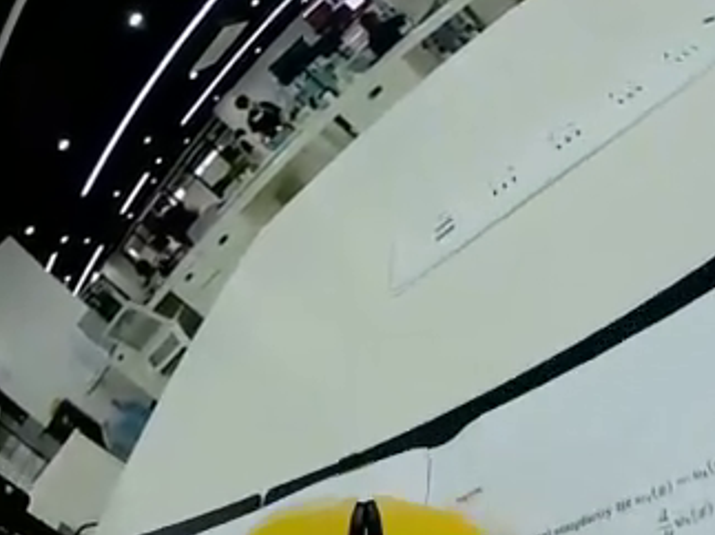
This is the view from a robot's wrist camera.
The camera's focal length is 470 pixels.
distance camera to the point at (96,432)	3.59 m.
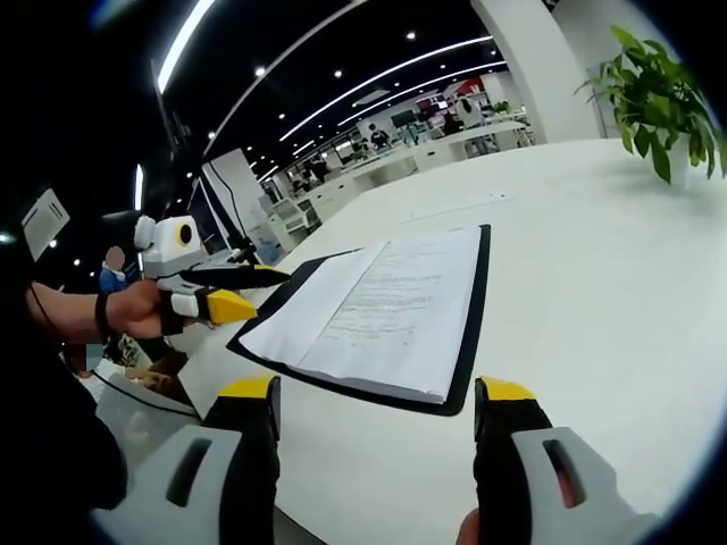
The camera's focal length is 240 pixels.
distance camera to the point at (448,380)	0.18 m.
